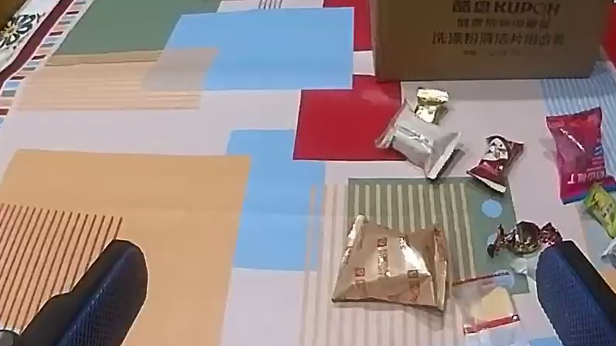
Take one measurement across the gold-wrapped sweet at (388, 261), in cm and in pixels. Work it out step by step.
True size: about 7.2 cm
Edge pixels: (342, 258), (447, 266)
Size in pixels = sqrt((447 - 342)^2 + (266 - 258)^2) = 105 px
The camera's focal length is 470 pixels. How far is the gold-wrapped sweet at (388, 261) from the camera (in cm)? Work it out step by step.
Depth = focal length * true size / size in pixels = 470 * 7.2 / 105 = 32.2 cm
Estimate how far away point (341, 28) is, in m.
0.543
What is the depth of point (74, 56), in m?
0.538
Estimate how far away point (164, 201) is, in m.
0.378
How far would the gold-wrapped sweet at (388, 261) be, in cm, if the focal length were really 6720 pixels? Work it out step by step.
Depth = focal length * true size / size in pixels = 6720 * 7.2 / 105 = 460.8 cm
